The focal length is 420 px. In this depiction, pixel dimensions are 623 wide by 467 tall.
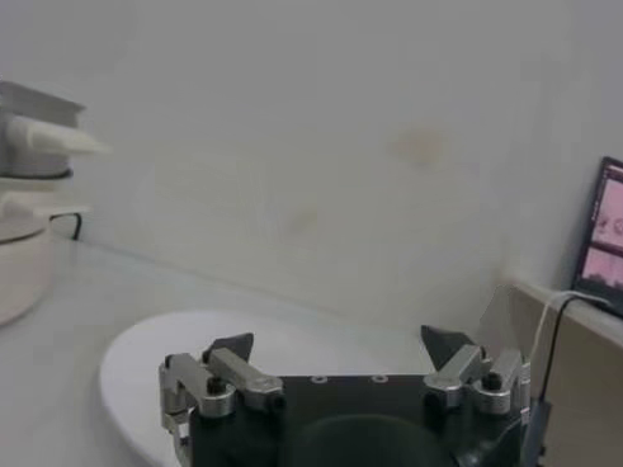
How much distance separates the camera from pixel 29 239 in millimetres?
399

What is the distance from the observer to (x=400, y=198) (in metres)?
0.737

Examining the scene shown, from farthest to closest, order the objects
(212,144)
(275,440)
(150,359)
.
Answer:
(212,144), (150,359), (275,440)

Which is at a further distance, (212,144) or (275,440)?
(212,144)

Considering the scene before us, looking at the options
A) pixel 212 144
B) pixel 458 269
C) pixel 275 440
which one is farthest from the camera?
pixel 458 269

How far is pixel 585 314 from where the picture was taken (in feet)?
1.876

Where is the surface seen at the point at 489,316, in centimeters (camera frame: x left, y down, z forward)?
(-33.8, 15.8, 78.3)

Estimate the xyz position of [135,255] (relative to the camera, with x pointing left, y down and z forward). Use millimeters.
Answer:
(299, 38, 712)

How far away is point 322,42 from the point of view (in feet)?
2.251

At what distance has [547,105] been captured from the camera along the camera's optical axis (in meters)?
0.734

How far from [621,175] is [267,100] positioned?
0.659 metres

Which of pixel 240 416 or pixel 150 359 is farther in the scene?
pixel 150 359

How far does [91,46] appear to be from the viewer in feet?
2.198

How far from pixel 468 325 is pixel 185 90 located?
2.142ft

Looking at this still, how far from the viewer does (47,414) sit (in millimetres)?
314

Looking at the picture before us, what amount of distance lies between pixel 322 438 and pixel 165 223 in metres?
0.637

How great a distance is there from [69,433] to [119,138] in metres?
0.504

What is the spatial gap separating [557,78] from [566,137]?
10.6cm

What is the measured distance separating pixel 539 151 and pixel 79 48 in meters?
0.798

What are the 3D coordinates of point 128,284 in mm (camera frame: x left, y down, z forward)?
(258, 73, 592)

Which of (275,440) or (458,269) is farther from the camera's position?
(458,269)

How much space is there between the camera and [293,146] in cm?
70.7

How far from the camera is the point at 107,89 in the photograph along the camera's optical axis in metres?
0.679
